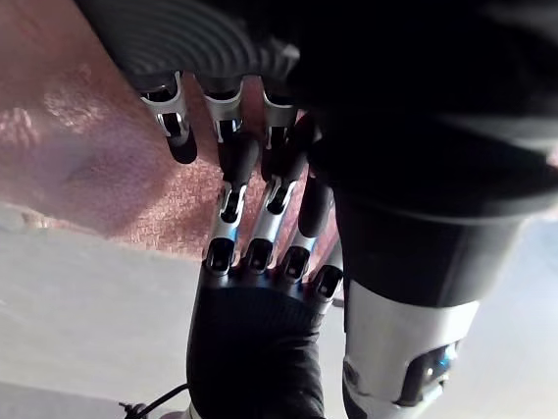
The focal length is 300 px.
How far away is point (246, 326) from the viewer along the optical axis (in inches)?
5.85

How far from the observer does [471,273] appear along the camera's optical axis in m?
0.08

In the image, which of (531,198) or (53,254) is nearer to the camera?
(531,198)

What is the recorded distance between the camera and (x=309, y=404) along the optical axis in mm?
124

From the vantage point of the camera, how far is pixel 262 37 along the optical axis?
74 millimetres

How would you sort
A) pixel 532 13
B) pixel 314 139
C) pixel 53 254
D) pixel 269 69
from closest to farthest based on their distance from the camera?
pixel 532 13 → pixel 269 69 → pixel 314 139 → pixel 53 254

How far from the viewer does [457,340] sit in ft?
0.32

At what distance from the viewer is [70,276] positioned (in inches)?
14.89

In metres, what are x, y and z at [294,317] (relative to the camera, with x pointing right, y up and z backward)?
(0.008, -0.055, -0.148)

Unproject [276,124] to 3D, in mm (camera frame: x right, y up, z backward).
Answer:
(-1, 39, -137)

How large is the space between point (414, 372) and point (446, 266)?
0.154 ft

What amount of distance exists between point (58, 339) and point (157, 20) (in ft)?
2.11

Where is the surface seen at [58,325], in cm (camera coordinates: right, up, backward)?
(-35.9, -18.8, -48.9)

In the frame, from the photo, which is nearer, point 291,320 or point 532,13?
point 532,13

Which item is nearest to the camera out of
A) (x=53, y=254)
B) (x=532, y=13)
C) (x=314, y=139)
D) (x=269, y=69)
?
(x=532, y=13)

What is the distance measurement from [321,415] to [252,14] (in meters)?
0.15

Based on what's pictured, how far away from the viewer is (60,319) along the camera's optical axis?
1.550 ft

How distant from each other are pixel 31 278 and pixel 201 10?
45.6cm

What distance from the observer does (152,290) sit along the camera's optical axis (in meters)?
0.39

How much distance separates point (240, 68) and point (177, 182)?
0.504ft

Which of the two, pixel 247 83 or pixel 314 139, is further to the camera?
pixel 247 83

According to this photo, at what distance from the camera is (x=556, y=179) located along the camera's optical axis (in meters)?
0.07

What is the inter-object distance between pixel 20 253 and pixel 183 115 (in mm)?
328
